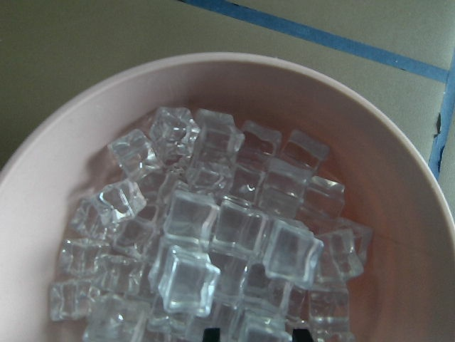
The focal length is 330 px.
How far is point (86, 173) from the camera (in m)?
0.168
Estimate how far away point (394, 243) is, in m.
0.171
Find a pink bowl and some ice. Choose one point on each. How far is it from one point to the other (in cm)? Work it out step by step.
Pink bowl: at (403, 295), depth ≈ 16.7 cm
Ice: at (73, 296), depth ≈ 16.6 cm
Gap across the image ≈ 16.8 cm
Depth gap = 16.7 − 16.6 = 0.1 cm
Total distance = √(gap across the image² + depth gap²) = √(16.8² + 0.1²) = 16.8 cm
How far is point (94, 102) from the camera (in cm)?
13.0
